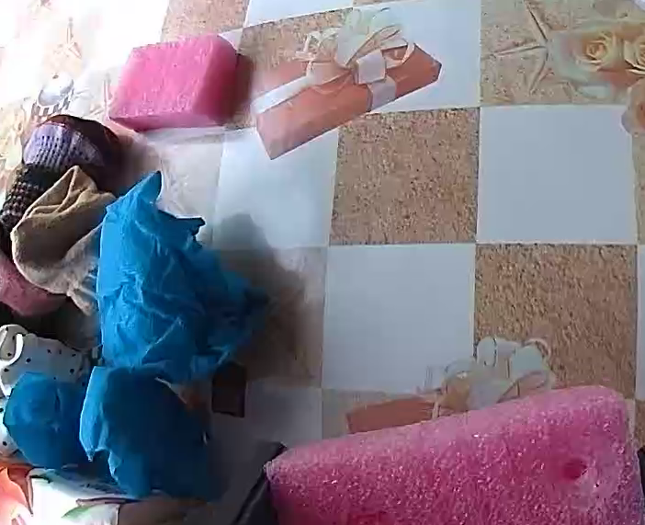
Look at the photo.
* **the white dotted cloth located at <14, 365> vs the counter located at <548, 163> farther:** The white dotted cloth.
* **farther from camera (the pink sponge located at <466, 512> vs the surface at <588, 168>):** The surface at <588, 168>.
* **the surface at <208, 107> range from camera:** 281 millimeters.
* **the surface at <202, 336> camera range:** 236 millimeters.
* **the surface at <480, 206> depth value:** 229 millimeters.
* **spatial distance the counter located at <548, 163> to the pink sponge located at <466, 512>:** 169 millimeters.
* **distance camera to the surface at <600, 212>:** 208 millimeters.
